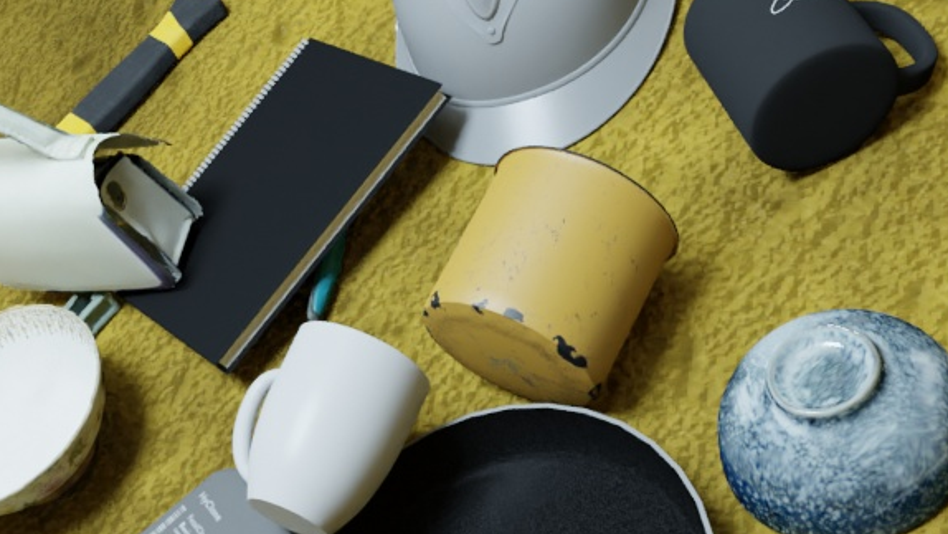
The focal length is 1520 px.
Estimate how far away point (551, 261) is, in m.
0.721
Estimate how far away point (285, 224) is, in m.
0.913
